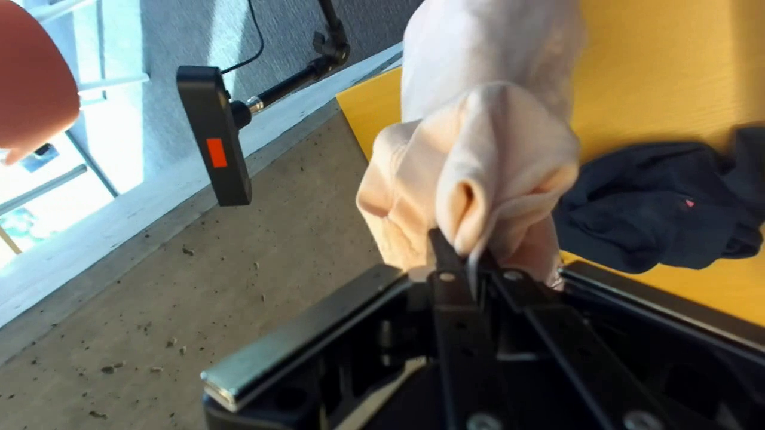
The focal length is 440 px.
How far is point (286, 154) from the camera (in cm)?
68.3
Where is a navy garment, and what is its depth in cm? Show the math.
Position in the image: (662, 205)
Edge pixels: (654, 143), (673, 265)
Apparent size = √((673 − 654)² + (265 − 143)²) = 123 px
Real size ≈ 16.5 cm
Distance = focal length × real size ÷ apparent size = 440 × 16.5 ÷ 123 = 59.0 cm
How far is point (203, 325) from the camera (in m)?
0.53
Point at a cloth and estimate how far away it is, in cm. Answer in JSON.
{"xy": [471, 174], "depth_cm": 14.7}
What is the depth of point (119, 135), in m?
2.56
